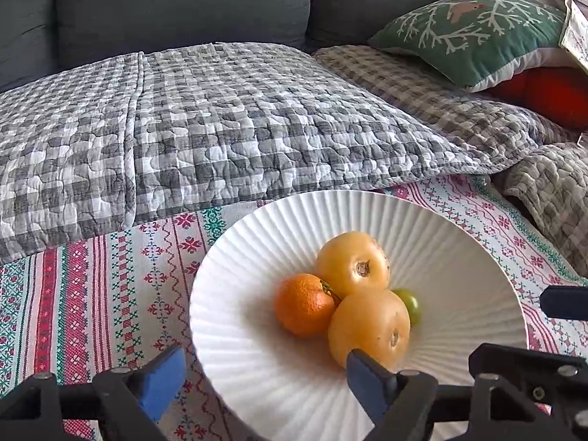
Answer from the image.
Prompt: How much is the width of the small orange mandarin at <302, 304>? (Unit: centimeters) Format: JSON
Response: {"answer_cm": 3.6}

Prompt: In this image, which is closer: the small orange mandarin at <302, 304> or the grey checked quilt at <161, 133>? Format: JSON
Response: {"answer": "small orange mandarin"}

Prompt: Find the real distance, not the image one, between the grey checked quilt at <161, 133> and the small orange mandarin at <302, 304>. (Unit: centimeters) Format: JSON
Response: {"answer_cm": 22.3}

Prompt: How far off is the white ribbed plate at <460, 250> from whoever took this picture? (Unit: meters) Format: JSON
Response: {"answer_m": 0.242}

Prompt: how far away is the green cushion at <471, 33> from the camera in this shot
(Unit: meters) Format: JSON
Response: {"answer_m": 0.387}

